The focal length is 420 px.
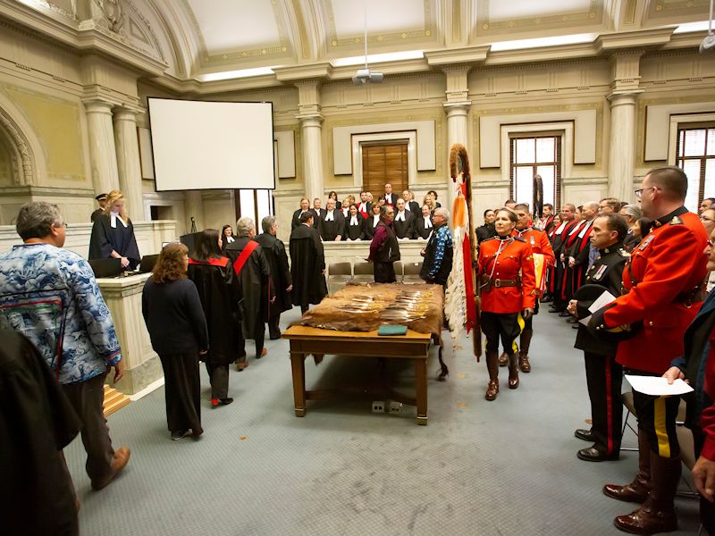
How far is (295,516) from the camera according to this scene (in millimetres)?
2334

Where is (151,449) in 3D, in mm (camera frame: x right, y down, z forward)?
(-1486, 1314, 3096)

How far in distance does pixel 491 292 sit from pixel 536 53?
8811 mm

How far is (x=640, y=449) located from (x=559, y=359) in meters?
2.29

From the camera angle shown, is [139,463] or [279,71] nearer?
[139,463]

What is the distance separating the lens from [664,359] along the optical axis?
223cm

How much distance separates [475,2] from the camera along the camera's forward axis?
9.96 meters

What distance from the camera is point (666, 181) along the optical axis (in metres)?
2.17

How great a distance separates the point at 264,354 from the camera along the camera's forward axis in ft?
16.7

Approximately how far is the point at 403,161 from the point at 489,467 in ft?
31.8

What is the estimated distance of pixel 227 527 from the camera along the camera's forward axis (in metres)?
2.28

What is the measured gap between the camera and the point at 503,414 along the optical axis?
136 inches

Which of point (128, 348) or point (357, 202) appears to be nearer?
point (128, 348)

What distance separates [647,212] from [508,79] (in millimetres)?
9601

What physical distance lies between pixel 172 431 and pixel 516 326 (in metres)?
2.90

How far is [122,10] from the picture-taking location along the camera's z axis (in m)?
9.89

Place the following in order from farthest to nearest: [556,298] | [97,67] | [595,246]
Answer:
[97,67] > [556,298] > [595,246]

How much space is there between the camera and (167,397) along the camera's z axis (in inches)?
124

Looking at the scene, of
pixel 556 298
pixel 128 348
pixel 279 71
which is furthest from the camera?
pixel 279 71

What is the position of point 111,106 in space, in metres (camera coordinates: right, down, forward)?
(-5.50, -3.61, 9.60)

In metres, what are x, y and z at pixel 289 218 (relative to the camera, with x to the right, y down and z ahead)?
(-1.97, -1.44, 12.35)

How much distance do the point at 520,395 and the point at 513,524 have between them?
1717 mm

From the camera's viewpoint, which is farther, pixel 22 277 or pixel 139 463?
pixel 139 463
